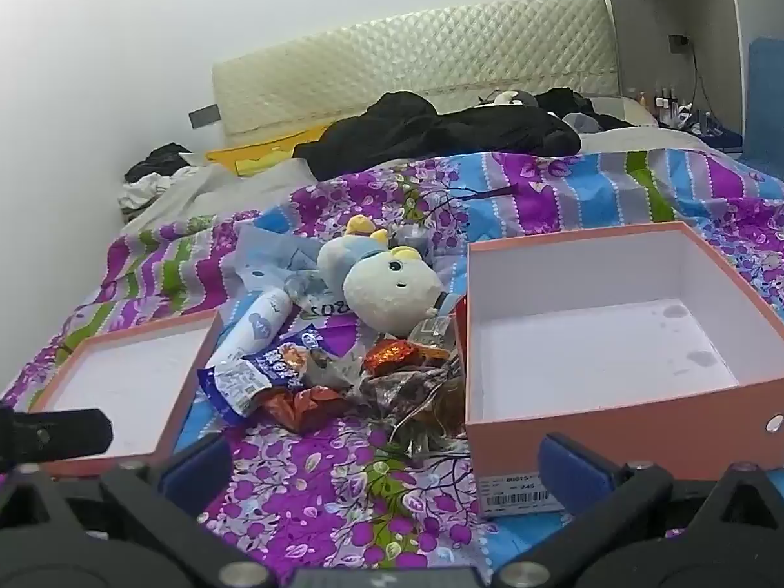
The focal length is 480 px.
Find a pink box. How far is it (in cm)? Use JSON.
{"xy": [630, 341], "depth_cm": 55.0}
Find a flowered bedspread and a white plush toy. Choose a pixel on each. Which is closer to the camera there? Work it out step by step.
Flowered bedspread: at (326, 498), depth: about 45.1 cm
White plush toy: at (390, 288), depth: about 59.8 cm
Depths: 45.1 < 59.8
Answer: flowered bedspread
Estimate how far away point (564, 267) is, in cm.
60.8
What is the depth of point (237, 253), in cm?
77.1
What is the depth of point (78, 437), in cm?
15.5
